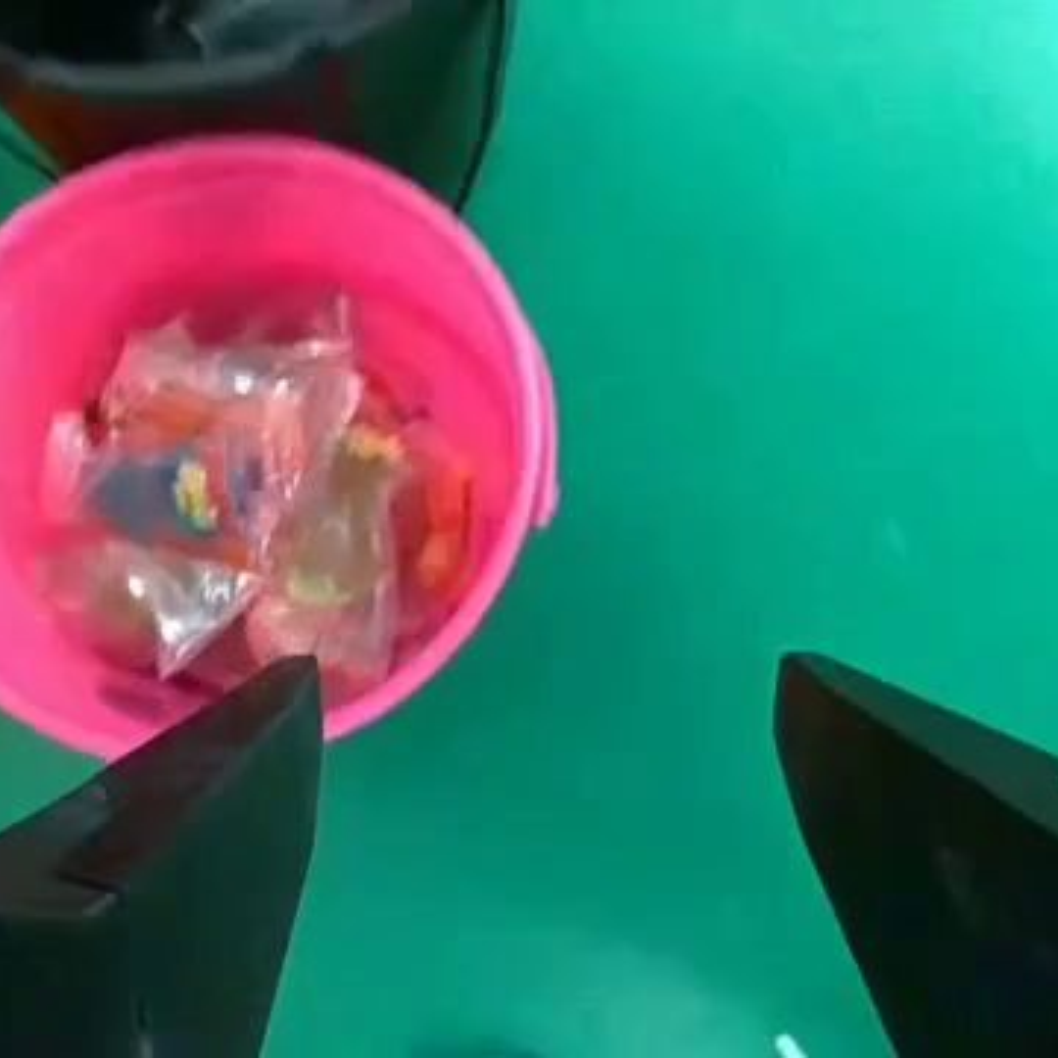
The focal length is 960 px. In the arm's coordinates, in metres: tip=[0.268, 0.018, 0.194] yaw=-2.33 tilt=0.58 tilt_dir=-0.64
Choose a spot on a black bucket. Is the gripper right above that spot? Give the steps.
Black bucket: pixel (371, 74)
Where the gripper would land: (557, 729)
Error right in the picture ≈ -0.041 m
Error up in the picture ≈ 0.145 m
Picture right, in the arm's axes = (cos(yaw), sin(yaw)) = (cos(-2.33), sin(-2.33)) = (-0.688, -0.725)
Picture up, in the arm's axes = (-sin(yaw), cos(yaw)) = (0.725, -0.688)
Move = error right * picture right + error up * picture up = -0.041 * (-0.688, -0.725) + 0.145 * (0.725, -0.688) = (0.133, -0.070) m
Goal = tip + move = (0.268, 0.018) + (0.133, -0.070) = (0.401, -0.052) m
Distance to move = sqrt(0.133^2 + (-0.070)^2) = 0.150 m
Lined up (within 0.02 m)? 0.150 >= 0.02, so no
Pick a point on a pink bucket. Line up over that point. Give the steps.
Pink bucket: pixel (239, 216)
Where the gripper would land: (557, 729)
Error right in the picture ≈ -0.079 m
Error up in the picture ≈ 0.124 m
Picture right, in the arm's axes = (cos(yaw), sin(yaw)) = (cos(-2.33), sin(-2.33)) = (-0.688, -0.725)
Picture up, in the arm's axes = (-sin(yaw), cos(yaw)) = (0.725, -0.688)
Move = error right * picture right + error up * picture up = -0.079 * (-0.688, -0.725) + 0.124 * (0.725, -0.688) = (0.144, -0.028) m
Goal = tip + move = (0.268, 0.018) + (0.144, -0.028) = (0.412, -0.010) m
Distance to move = sqrt(0.144^2 + (-0.028)^2) = 0.147 m
Lined up before moving (within 0.02 m)? 0.147 >= 0.02, so no
